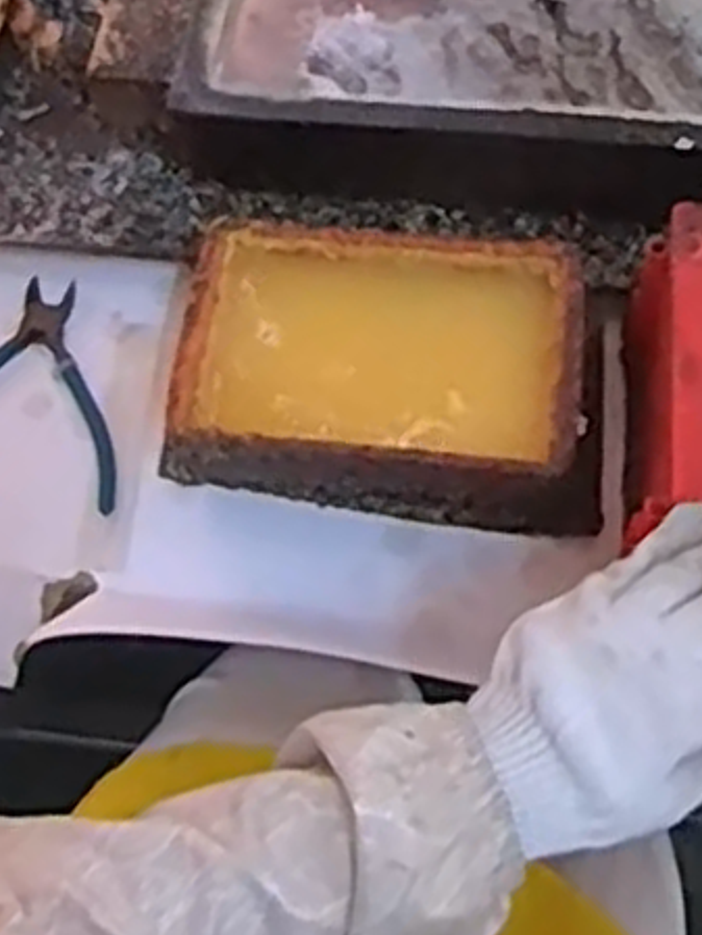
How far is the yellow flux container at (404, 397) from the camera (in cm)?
69.6
